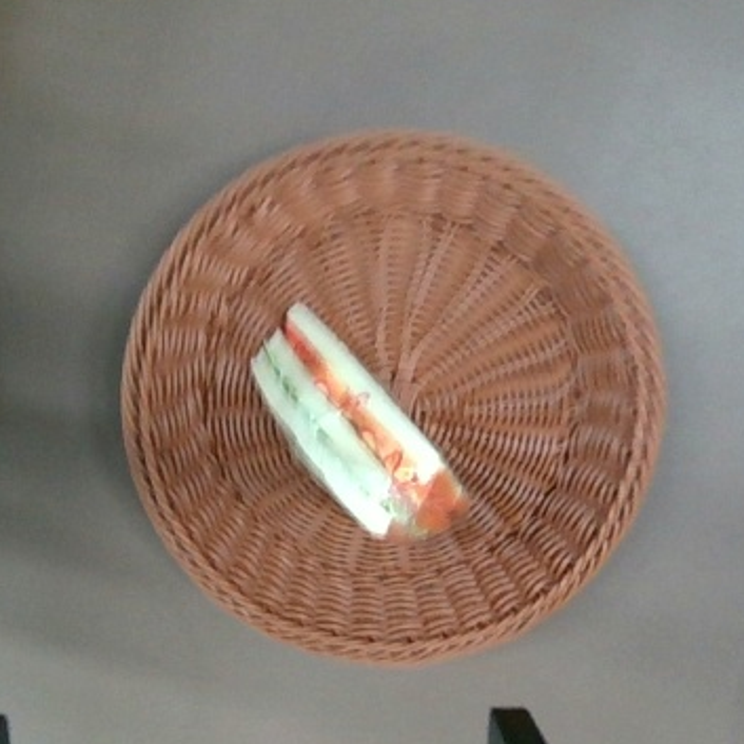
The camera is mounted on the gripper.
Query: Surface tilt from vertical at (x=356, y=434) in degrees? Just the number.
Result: 49
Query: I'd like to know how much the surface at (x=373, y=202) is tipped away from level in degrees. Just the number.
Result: 52
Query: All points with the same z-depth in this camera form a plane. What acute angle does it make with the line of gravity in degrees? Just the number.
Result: 80
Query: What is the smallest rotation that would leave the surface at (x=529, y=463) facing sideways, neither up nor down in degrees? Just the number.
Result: 82
